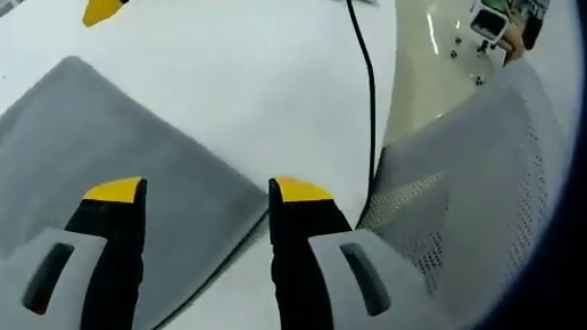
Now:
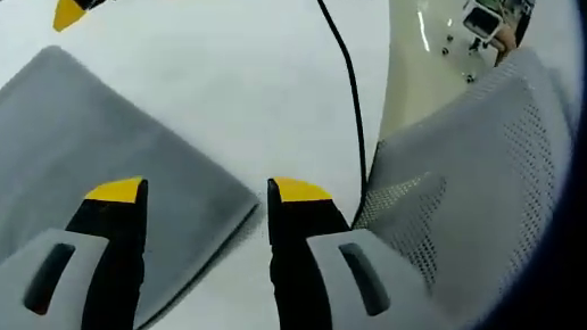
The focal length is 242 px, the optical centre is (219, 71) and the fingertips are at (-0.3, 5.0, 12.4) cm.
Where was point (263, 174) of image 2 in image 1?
[270, 175]
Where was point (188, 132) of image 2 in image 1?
[209, 141]
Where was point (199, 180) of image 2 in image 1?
[217, 185]
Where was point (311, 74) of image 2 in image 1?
[323, 82]
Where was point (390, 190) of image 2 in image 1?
[396, 194]
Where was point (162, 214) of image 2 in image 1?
[176, 217]
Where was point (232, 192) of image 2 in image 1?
[247, 196]
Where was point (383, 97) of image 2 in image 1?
[389, 103]
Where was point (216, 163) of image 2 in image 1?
[233, 168]
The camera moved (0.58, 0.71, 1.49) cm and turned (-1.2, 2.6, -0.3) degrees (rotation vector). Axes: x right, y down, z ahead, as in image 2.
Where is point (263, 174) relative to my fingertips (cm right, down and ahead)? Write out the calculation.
Same point in image 1: (270, 175)
Lens distortion: small
With the camera's turn undone = (270, 175) rotated by (1.2, -2.6, 0.3) degrees = (258, 168)
Shift in y = 168 − 174 = -6 px, too small to triangulate
Estimated depth ≈ 18.3 cm
Right of the camera ≈ 3.6 cm
Down from the camera ≈ 8.4 cm
From the fingertips = (right, down, depth) − fingertips = (3.6, 8.4, 18.3) − (-0.3, 5.0, 12.4) = (3.9, 3.4, 5.9) cm
Would closing now pinch that exact spot? no
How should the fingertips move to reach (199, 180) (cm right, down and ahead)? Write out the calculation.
Same point in image 1: (217, 185)
Lens distortion: small
With the camera's turn undone = (217, 185) rotated by (1.2, -2.6, 0.3) degrees = (205, 179)
Shift in x = 205 − 199 = 6 px, too small to triangulate
Estimated depth ≈ 18.2 cm
Right of the camera ≈ -1.6 cm
Down from the camera ≈ 8.9 cm
From the fingertips = (right, down, depth) − fingertips = (-1.6, 8.9, 18.2) − (-0.3, 5.0, 12.4) = (-1.3, 3.9, 5.8) cm
Would closing now pinch that exact spot? no
